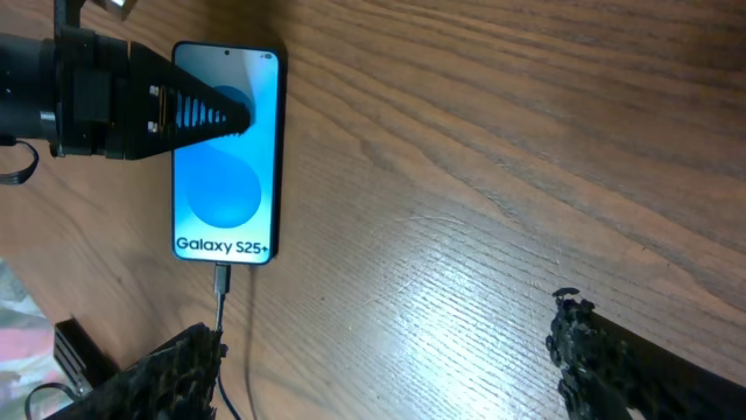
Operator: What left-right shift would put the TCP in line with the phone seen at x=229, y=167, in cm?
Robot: 10.3 cm left
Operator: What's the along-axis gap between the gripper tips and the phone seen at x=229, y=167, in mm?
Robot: about 188 mm
